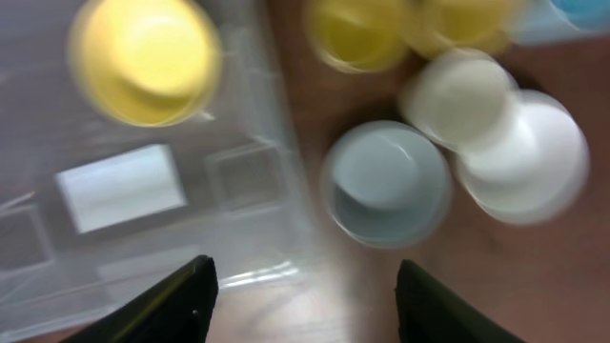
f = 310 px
You're trying to reach the light blue cup at 386,177. Move left or right?
=> Right.
From where this photo was taken, how far away is the light blue cup at 386,177? (in metres)
=> 0.349 m.
